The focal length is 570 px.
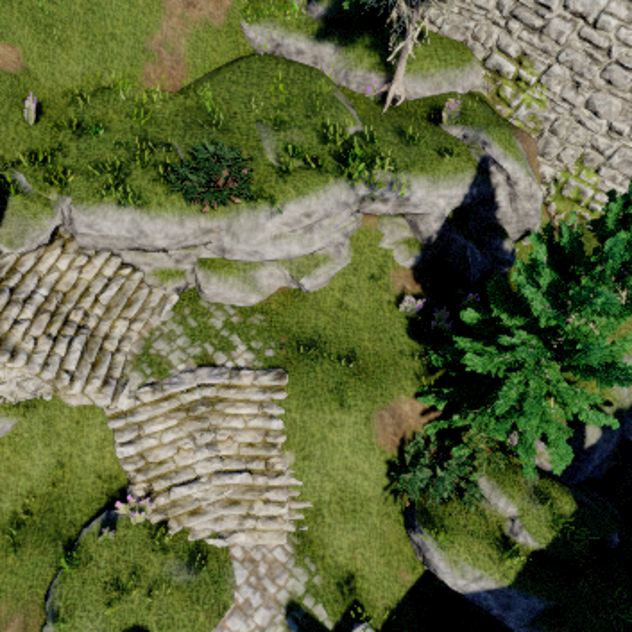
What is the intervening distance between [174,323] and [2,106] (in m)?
6.86

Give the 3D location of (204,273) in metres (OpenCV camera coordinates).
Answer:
(-2.98, -1.11, 14.81)

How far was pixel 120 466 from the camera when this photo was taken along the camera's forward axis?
12.9 metres

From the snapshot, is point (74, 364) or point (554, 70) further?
point (554, 70)

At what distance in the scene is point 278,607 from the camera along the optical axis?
1214cm

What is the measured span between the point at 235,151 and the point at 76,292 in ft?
16.8

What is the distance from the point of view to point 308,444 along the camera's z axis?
13.4 metres

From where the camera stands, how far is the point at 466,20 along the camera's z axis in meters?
17.5

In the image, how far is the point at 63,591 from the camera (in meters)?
11.2

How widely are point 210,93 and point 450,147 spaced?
658 cm

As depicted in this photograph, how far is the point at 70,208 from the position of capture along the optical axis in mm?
13165

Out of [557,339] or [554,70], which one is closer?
[557,339]

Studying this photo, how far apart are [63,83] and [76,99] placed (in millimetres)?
552

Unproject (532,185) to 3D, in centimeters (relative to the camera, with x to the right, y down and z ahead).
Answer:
(539, -329, 1542)

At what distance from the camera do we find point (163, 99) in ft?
52.0

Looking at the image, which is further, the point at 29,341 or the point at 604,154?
the point at 604,154

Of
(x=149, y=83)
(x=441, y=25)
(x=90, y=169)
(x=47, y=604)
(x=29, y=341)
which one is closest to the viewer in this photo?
(x=47, y=604)

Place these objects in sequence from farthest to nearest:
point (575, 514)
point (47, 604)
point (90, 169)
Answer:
point (575, 514) > point (90, 169) > point (47, 604)

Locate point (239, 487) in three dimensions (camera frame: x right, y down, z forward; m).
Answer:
(-1.86, 4.03, 13.13)

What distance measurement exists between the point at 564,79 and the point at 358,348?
9470 mm

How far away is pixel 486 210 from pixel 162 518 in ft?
36.9

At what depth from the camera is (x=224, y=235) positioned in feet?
46.2

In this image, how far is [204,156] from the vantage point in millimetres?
13612
